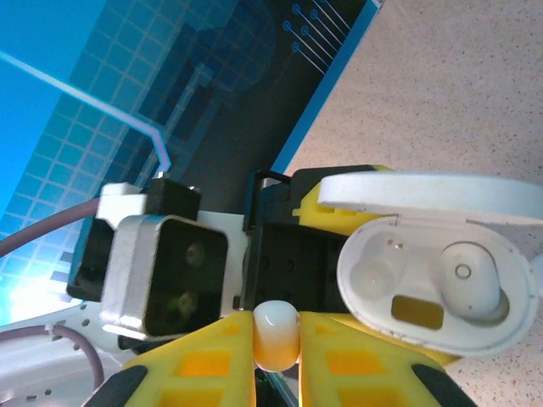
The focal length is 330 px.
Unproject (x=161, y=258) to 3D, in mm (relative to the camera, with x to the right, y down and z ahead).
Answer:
(-37, 17, 112)

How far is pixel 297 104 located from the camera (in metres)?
0.734

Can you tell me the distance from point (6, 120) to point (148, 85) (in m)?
0.220

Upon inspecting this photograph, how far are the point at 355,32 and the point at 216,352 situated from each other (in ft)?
2.556

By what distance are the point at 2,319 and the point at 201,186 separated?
1.441 feet

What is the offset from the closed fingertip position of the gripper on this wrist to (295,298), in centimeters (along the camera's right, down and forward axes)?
(1.0, 1.1, 7.2)

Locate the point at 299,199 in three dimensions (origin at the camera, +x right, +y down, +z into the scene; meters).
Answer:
(0.012, -0.003, 0.147)

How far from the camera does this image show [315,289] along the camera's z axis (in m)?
0.172

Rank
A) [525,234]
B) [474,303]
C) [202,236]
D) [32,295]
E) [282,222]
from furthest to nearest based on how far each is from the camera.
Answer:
[32,295] → [525,234] → [282,222] → [202,236] → [474,303]

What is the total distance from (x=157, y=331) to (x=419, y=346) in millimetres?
86

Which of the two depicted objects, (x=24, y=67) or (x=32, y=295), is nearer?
(x=24, y=67)

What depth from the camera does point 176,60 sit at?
0.583 meters

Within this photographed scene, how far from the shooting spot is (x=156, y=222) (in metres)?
0.114

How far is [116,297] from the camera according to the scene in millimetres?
113

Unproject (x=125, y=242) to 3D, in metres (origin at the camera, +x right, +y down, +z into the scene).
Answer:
(-0.052, 0.012, 0.117)

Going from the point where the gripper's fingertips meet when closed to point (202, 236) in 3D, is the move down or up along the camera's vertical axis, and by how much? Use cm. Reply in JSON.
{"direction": "up", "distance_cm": 2.3}

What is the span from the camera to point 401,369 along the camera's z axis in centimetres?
6.1

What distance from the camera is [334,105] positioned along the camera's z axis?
658mm

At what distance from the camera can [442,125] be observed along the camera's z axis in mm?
468

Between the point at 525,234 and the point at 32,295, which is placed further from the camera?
the point at 32,295

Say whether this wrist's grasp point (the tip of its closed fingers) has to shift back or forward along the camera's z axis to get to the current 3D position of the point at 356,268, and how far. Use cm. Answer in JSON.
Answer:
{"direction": "forward", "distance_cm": 2.7}

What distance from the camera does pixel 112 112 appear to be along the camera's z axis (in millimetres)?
565

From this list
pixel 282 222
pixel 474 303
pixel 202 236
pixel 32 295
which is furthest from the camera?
pixel 32 295

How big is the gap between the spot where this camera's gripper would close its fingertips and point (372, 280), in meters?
0.042

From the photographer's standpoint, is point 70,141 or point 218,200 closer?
point 70,141

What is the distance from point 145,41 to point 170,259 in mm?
553

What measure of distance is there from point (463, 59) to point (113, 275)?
1.802ft
